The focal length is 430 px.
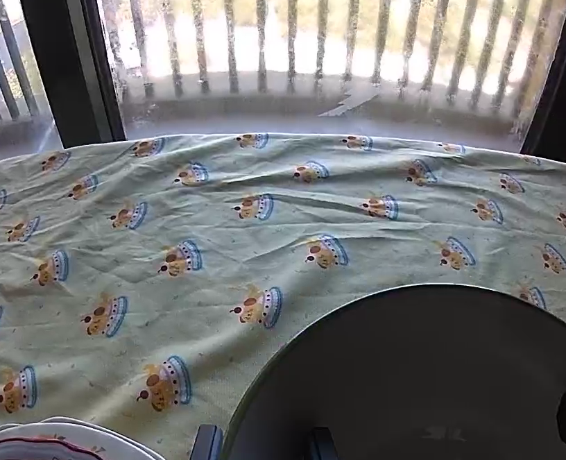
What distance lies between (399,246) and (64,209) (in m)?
0.32

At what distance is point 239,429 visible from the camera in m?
0.09

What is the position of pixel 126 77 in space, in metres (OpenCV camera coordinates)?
(-0.239, -0.254, 0.620)

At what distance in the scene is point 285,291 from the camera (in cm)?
31.0

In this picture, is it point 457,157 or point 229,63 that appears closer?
point 457,157

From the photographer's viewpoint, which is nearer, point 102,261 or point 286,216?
point 102,261

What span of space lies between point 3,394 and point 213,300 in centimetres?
17.3

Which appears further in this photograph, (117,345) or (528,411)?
(117,345)

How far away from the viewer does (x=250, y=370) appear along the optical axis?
0.874 feet

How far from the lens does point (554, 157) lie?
641 mm

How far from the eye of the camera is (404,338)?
0.12 metres

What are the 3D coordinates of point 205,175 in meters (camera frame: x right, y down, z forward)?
(-0.076, -0.056, 0.421)

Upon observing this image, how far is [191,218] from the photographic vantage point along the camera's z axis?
14.63 inches

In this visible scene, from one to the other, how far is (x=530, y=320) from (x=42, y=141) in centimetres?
218.0

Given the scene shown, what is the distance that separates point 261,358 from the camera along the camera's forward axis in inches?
10.74

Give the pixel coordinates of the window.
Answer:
[326,16]

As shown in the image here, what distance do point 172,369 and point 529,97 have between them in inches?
27.93

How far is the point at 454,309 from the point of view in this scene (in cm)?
12.3
